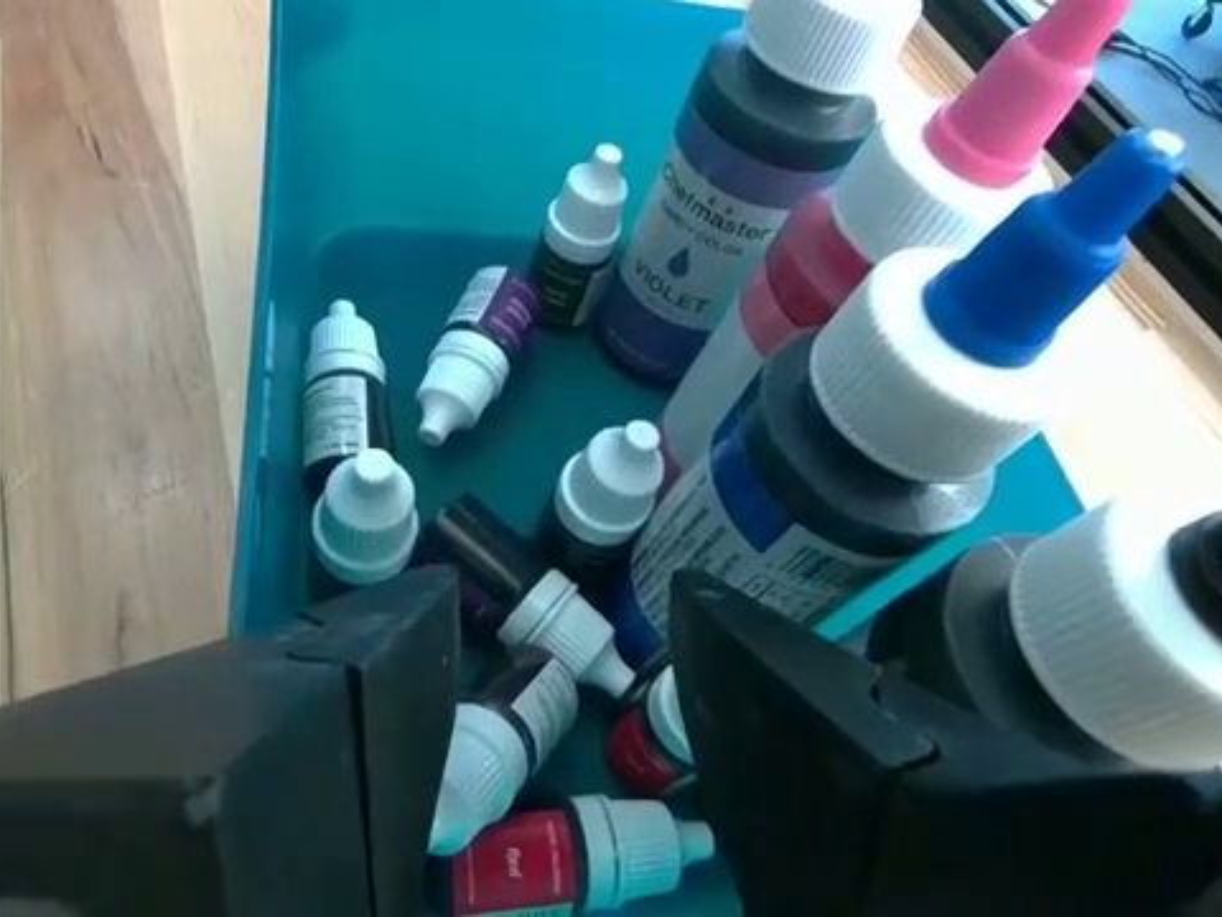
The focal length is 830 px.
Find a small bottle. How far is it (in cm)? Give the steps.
Location: (568, 271)
Edge pixels: (553, 324), (607, 143)
Span in the image = sqrt((607 - 553)^2 + (324 - 143)^2) = 189 px
Real span ≈ 4.5 cm
Depth = focal length * real span / span in the image = 830 * 4.5 / 189 = 19.8 cm
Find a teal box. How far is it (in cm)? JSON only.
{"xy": [444, 100], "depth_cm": 19.3}
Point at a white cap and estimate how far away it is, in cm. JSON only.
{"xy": [1185, 704], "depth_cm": 7.8}
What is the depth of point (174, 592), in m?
0.160
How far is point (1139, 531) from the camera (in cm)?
8.3
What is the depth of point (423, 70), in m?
0.187
